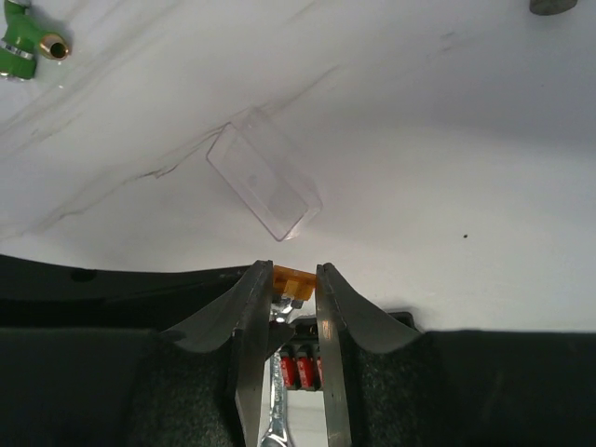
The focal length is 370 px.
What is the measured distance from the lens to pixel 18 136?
18.30 inches

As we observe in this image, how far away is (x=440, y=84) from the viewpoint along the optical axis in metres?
0.218

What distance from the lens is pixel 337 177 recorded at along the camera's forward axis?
0.845ft

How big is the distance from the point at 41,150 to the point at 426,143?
45.1 centimetres

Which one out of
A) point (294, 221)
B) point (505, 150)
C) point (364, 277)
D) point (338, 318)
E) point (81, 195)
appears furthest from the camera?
point (81, 195)

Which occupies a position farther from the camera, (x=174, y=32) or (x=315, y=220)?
(x=174, y=32)

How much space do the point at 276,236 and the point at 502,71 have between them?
184 mm

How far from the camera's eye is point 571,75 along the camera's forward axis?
7.39 inches

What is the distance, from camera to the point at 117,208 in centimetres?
38.2

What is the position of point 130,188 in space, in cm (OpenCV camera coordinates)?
(-17.1, -3.8, 36.7)

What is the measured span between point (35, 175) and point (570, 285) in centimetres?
55.4

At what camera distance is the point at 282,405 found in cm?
30.3

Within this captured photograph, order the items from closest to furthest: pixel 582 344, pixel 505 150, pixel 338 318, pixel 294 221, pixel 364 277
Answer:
pixel 582 344 < pixel 338 318 < pixel 505 150 < pixel 364 277 < pixel 294 221

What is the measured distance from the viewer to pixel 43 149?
439mm

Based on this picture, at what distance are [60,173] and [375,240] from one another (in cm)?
38.5

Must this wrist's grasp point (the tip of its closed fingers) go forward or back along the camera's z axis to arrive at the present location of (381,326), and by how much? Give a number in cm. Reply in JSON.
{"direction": "back", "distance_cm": 6.7}

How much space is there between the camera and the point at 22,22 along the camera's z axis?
38.5 cm

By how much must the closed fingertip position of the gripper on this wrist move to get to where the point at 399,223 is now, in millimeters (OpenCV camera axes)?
(71, -19, 92)

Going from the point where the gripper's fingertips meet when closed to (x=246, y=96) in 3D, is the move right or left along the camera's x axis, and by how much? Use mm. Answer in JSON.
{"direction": "left", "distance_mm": 37}

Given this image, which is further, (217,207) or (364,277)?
(217,207)

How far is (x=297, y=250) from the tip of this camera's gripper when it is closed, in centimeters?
13.2

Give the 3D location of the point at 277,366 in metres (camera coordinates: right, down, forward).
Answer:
(-0.019, 0.115, 0.300)

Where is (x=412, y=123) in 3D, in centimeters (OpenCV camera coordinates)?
(7.0, -6.4, 22.9)

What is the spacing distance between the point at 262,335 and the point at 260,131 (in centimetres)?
20.5

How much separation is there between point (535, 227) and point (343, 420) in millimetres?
187

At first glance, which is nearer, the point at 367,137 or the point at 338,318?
the point at 338,318

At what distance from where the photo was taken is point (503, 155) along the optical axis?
20.7 centimetres
